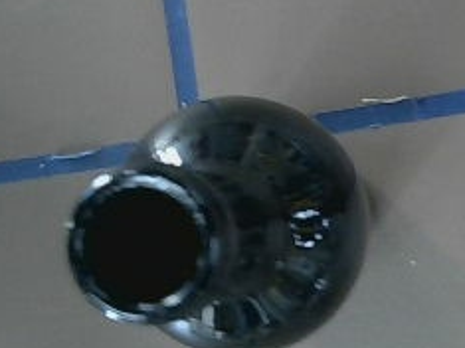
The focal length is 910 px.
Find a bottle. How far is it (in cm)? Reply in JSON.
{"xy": [222, 240], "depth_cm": 16.0}
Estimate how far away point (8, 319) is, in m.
0.416
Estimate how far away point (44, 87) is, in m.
0.412
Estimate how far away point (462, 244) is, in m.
0.395
